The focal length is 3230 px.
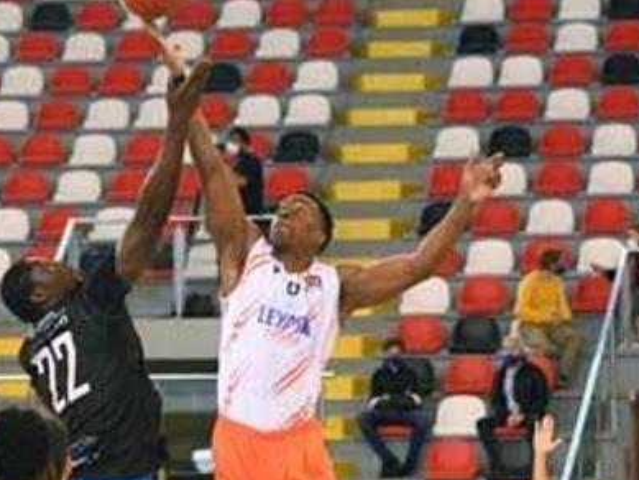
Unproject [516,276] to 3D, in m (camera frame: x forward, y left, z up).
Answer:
(28.35, -1.73, -0.32)

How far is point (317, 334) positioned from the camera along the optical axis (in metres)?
12.9

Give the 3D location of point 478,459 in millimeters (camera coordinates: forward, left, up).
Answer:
(25994, -1282, -1765)

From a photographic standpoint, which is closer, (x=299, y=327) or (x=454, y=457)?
(x=299, y=327)

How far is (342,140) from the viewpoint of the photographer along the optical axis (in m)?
32.0

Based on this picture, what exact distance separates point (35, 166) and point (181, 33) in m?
2.97

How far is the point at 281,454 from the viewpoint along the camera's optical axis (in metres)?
12.8

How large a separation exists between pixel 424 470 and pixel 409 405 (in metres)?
0.55

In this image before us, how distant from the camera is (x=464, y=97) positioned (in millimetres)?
32031

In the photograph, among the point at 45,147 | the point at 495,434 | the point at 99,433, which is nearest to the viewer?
the point at 99,433

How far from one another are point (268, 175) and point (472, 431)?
500 cm

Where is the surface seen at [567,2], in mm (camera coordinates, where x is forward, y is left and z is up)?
(33588, -2568, 2458)

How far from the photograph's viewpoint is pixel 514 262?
28.7m

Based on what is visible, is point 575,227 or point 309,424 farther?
point 575,227

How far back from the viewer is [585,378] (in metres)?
26.7

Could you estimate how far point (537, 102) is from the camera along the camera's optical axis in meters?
31.7

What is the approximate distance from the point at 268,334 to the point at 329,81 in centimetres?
1975

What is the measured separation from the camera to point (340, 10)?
112 feet

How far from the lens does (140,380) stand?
12.9 metres

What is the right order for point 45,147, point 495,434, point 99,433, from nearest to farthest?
point 99,433 → point 495,434 → point 45,147

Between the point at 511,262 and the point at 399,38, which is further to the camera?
the point at 399,38

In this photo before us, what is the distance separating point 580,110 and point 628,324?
19.4 ft

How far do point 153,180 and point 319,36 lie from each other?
2133cm
